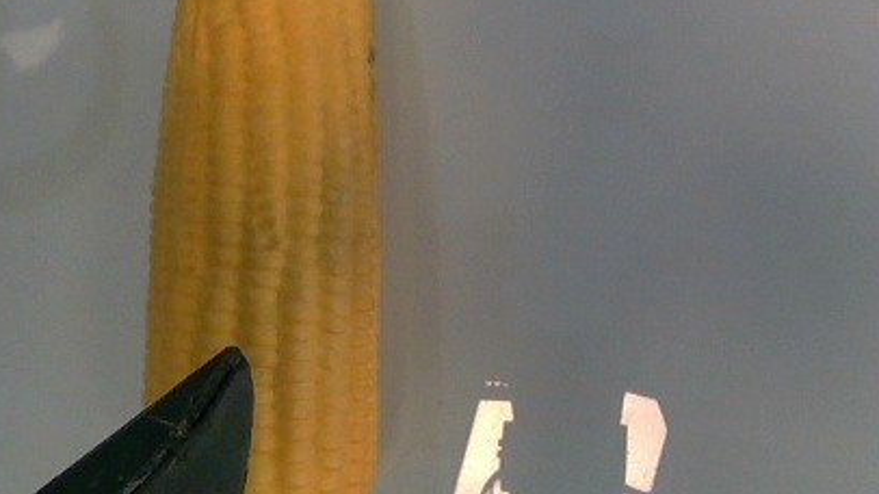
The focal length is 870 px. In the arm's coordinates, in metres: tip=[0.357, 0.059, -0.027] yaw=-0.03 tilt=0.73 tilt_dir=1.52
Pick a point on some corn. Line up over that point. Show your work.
Corn: pixel (267, 185)
Going straight down, the gripper lands at: (551, 375)
Gap right in the picture ≈ -0.062 m
Gap up in the picture ≈ 0.037 m
Picture right, in the arm's axes = (cos(yaw), sin(yaw)) = (cos(-0.03), sin(-0.03)) = (1.000, -0.030)
Picture up, in the arm's axes = (-sin(yaw), cos(yaw)) = (0.030, 1.000)
Move = gap right * picture right + gap up * picture up = -0.062 * (1.000, -0.030) + 0.037 * (0.030, 1.000) = (-0.061, 0.039) m
New position = tip + move = (0.357, 0.059) + (-0.061, 0.039) = (0.296, 0.098) m
Length of the move = sqrt((-0.061)^2 + 0.039^2) = 0.072 m
Lined up before moving (within 0.02 m)? 0.072 >= 0.02, so no
